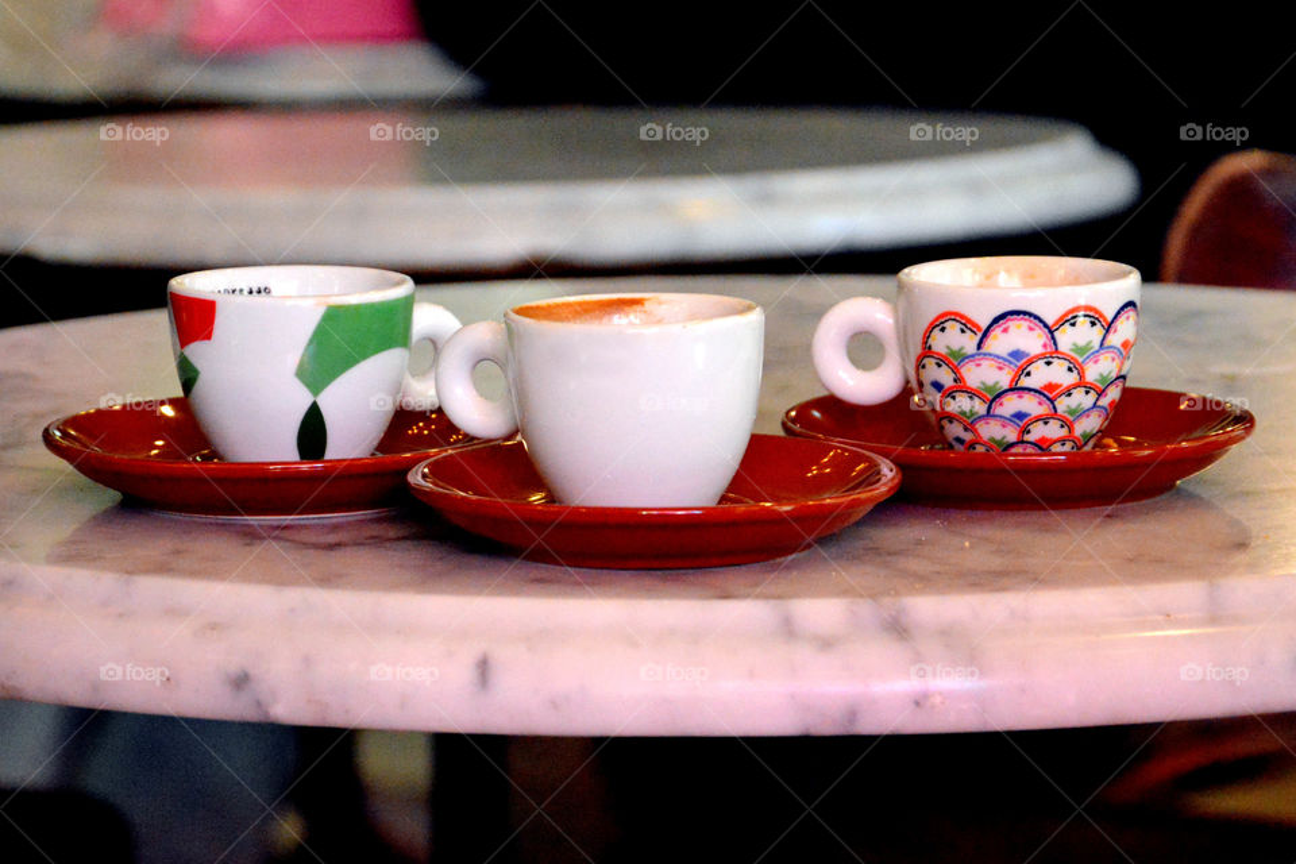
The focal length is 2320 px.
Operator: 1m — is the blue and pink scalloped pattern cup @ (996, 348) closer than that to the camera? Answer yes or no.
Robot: yes
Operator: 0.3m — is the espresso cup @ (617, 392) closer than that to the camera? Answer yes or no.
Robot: no
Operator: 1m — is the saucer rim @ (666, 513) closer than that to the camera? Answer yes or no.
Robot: yes
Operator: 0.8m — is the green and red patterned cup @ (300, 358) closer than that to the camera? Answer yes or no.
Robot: yes
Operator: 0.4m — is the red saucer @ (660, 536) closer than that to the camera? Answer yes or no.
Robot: no
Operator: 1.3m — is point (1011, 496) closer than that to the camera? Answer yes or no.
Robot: yes
